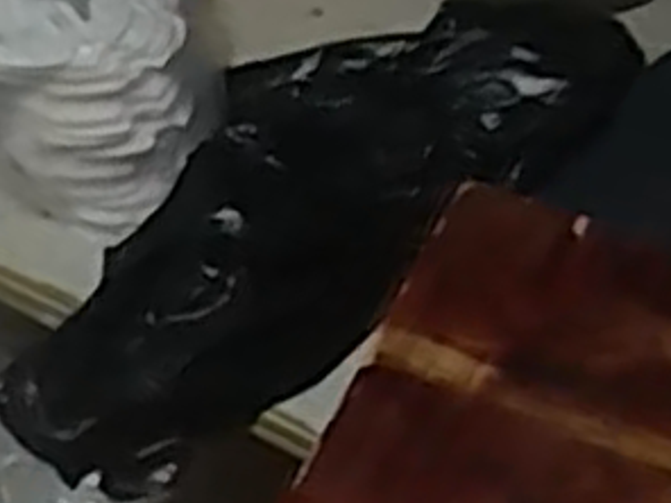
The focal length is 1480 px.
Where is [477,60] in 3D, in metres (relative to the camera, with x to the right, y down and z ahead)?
(0.081, -0.109, 0.847)

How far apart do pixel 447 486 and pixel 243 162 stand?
0.28m

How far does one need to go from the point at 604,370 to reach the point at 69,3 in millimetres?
366

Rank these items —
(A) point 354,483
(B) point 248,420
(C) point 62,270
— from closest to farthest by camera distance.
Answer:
1. (A) point 354,483
2. (B) point 248,420
3. (C) point 62,270

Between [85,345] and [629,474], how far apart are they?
12.87 inches

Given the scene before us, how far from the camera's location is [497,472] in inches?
23.51

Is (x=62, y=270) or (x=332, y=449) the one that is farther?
(x=62, y=270)

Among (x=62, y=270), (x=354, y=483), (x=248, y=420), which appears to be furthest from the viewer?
(x=62, y=270)

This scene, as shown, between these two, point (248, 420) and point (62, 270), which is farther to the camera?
point (62, 270)

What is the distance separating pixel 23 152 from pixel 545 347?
334mm

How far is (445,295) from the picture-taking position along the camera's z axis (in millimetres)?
655

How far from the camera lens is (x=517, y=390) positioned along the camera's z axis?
628mm

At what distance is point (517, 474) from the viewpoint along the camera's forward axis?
597 mm

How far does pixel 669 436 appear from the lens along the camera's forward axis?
609mm

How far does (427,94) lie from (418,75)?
0.02m

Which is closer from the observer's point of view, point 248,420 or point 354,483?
point 354,483

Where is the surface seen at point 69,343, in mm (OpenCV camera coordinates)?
(-145, 50, 807)

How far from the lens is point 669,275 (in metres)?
0.67

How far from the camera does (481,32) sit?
87.7cm

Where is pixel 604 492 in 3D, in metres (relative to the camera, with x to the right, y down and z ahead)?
(0.107, 0.096, 0.591)

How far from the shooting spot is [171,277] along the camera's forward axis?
0.80 metres

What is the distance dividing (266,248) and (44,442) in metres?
0.16

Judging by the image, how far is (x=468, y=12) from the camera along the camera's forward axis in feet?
3.00
